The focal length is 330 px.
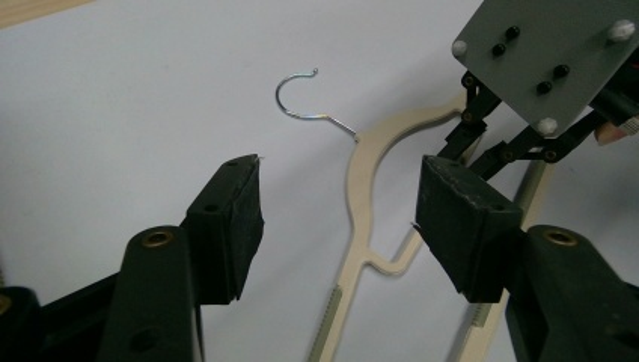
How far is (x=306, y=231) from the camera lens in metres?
0.21

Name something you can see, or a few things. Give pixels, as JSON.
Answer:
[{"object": "hanger", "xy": [366, 165]}]

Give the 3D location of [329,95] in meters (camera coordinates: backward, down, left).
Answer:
(-0.264, -0.069, -0.008)

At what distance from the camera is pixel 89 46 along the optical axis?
10.39 inches

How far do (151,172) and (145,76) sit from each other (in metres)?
0.09

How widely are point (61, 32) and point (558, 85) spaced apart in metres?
0.35

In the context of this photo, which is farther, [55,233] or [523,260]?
[55,233]

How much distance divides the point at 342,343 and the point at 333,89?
7.32 inches

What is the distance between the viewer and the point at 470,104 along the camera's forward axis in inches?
8.08

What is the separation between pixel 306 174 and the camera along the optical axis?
22.7 centimetres

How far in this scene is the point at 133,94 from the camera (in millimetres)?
245

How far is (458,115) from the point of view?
269 mm

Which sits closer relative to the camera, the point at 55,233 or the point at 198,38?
the point at 55,233

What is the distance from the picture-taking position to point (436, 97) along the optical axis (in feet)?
0.91

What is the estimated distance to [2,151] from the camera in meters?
0.21

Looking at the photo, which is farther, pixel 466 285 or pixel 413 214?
pixel 413 214

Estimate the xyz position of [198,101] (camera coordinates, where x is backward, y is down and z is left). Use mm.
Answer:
(-247, -60, 92)

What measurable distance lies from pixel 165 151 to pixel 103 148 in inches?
1.60
